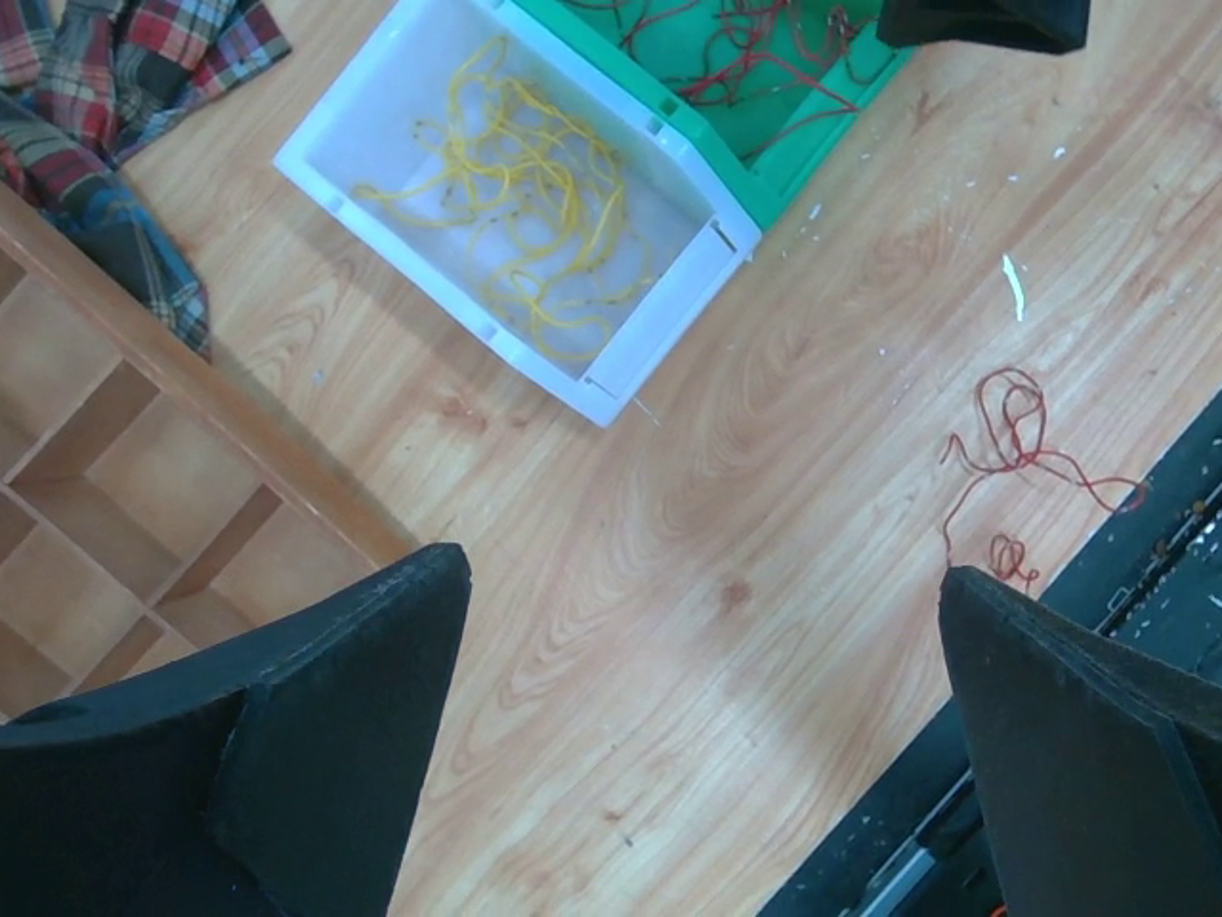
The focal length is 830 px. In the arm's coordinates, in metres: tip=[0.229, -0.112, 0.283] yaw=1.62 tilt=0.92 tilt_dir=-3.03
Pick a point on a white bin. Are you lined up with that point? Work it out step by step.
White bin: at (348, 148)
Where the gripper would land if lowered vertically: (749, 529)
Offset right in the image ≈ -0.184 m
Offset up in the image ≈ 0.172 m
Image right, in the arm's axes = (cos(yaw), sin(yaw)) = (cos(1.62), sin(1.62)) = (-0.049, 0.999)
Image up, in the arm's axes = (-sin(yaw), cos(yaw)) = (-0.999, -0.049)
Move = offset right × image right + offset up × image up = -0.184 × (-0.049, 0.999) + 0.172 × (-0.999, -0.049) = (-0.163, -0.192) m
New position = tip + move = (0.229, -0.112) + (-0.163, -0.192) = (0.066, -0.304) m
Length of the move = √((-0.163)² + (-0.192)²) = 0.252 m
Lined up (within 0.02 m)? 0.252 ≥ 0.02, so no
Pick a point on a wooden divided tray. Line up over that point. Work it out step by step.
Wooden divided tray: at (163, 530)
Where the gripper would land if lowered vertically: (749, 529)
Offset right in the image ≈ -0.300 m
Offset up in the image ≈ -0.006 m
Image right, in the arm's axes = (cos(yaw), sin(yaw)) = (cos(1.62), sin(1.62)) = (-0.049, 0.999)
Image up, in the arm's axes = (-sin(yaw), cos(yaw)) = (-0.999, -0.049)
Move = offset right × image right + offset up × image up = -0.300 × (-0.049, 0.999) + (-0.006) × (-0.999, -0.049) = (0.021, -0.299) m
New position = tip + move = (0.229, -0.112) + (0.021, -0.299) = (0.250, -0.411) m
Length of the move = √(0.021² + (-0.299)²) = 0.300 m
Lined up to begin with (within 0.02 m)? 0.300 ≥ 0.02, so no
